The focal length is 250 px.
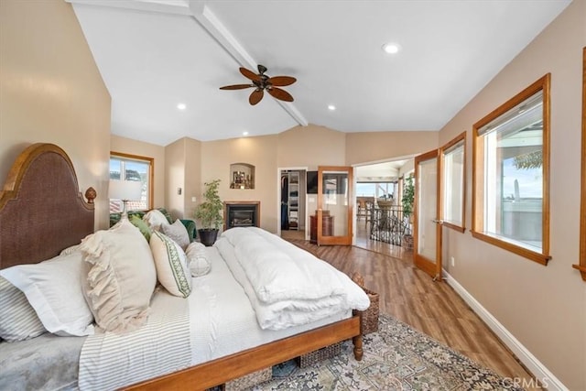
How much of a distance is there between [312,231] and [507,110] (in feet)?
16.2

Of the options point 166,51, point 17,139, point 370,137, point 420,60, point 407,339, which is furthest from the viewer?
point 370,137

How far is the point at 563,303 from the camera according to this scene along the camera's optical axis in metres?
1.57

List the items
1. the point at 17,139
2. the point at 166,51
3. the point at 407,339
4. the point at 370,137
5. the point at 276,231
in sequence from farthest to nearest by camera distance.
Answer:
the point at 276,231, the point at 370,137, the point at 166,51, the point at 407,339, the point at 17,139

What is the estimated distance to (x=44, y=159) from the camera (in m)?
1.57

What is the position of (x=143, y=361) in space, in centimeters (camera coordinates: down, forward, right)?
(80, 119, -73)

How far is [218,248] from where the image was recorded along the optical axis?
2.80 metres

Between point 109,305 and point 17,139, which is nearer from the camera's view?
point 109,305

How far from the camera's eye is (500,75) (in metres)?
2.38

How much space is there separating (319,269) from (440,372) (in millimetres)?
1140

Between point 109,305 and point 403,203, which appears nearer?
point 109,305

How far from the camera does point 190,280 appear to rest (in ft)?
5.70

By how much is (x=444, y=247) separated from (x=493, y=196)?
4.59 ft

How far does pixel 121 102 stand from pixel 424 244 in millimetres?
5566

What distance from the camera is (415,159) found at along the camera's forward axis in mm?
4508

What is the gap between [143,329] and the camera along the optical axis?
124 cm

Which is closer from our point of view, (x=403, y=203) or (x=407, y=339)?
(x=407, y=339)

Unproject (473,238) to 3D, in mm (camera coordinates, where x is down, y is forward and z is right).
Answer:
(504, 2887, 2117)

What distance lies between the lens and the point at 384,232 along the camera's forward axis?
290 inches

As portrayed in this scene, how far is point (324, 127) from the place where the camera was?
6430 mm

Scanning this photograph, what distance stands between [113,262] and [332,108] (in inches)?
170

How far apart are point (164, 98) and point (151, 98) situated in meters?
0.19

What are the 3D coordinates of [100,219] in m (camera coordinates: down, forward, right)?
(0.30, 3.11, -2.43)
